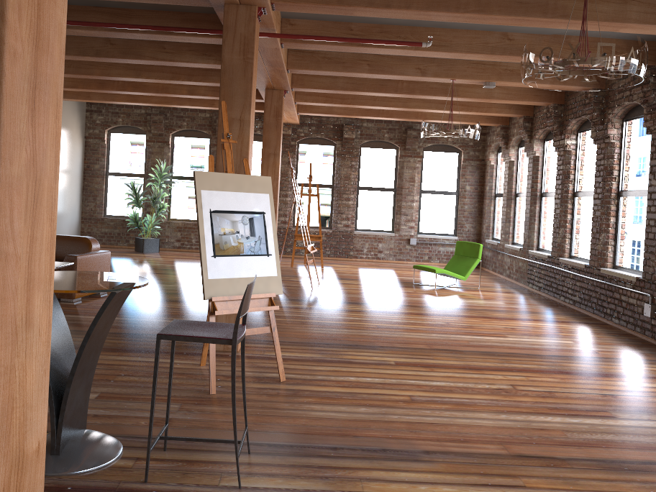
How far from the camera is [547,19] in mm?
5575

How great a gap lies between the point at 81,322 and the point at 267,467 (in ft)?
12.9

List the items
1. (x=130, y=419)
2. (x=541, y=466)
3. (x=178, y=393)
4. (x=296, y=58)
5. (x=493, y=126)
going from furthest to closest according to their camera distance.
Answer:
1. (x=493, y=126)
2. (x=296, y=58)
3. (x=178, y=393)
4. (x=130, y=419)
5. (x=541, y=466)

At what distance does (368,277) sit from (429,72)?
4513 millimetres

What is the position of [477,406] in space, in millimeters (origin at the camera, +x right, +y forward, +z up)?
(1058, 4584, -1137)

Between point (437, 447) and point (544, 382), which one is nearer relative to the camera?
point (437, 447)

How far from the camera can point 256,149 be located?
14943 millimetres

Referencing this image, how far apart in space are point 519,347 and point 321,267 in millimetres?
6765

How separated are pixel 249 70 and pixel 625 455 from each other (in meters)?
4.09

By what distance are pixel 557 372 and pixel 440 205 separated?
966 cm

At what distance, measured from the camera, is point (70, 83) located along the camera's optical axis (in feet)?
37.0

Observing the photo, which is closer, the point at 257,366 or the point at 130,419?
the point at 130,419

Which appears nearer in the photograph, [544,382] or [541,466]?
[541,466]

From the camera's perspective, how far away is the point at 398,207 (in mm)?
14958

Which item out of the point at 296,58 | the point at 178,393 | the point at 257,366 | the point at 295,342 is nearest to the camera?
the point at 178,393

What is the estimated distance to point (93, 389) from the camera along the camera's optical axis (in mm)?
4488

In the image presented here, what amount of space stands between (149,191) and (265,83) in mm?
6354

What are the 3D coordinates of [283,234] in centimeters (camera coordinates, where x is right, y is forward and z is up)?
(-103, 1491, 28)

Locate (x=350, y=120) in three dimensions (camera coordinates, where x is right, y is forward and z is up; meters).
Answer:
(0.53, 14.70, 2.92)

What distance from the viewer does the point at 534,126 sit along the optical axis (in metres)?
11.4

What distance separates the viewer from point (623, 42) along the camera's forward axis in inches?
154

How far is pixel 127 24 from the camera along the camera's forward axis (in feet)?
20.7

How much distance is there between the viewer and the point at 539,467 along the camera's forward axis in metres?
3.59
